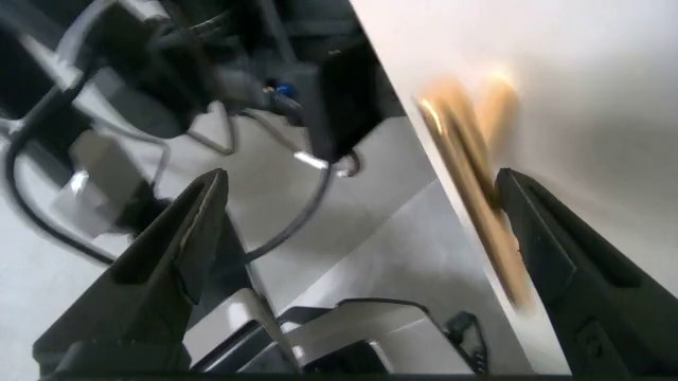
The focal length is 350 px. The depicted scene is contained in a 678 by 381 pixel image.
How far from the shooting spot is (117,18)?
0.23 m

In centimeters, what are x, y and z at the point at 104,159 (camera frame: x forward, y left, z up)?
(39.4, 26.8, 3.5)

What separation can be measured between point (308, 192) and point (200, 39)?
2.028 feet

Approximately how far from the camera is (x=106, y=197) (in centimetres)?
39.9

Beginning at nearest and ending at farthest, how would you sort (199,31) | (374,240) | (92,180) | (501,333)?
(199,31) → (92,180) → (501,333) → (374,240)

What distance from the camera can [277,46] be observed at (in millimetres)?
191

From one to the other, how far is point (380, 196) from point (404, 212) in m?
0.10

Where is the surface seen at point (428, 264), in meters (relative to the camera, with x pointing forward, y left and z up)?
(0.861, -0.226, -0.185)

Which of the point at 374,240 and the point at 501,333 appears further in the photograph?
the point at 374,240

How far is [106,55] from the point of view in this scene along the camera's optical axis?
231 mm

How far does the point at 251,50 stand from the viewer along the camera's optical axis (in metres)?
0.20

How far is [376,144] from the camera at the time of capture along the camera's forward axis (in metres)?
0.80

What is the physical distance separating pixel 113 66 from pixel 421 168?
2.509 ft

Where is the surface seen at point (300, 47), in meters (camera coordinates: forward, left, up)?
(0.181, 0.020, 0.075)

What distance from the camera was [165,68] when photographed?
22.9 centimetres

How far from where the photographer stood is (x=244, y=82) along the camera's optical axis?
0.22 meters

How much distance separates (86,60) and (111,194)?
21.7cm

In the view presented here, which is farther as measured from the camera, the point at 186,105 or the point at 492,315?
the point at 492,315

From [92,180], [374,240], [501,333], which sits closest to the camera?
[92,180]

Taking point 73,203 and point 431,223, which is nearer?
point 73,203

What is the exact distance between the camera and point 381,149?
81.6 cm

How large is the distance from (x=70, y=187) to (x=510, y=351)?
76.5cm

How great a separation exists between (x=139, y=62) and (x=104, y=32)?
2.8 centimetres
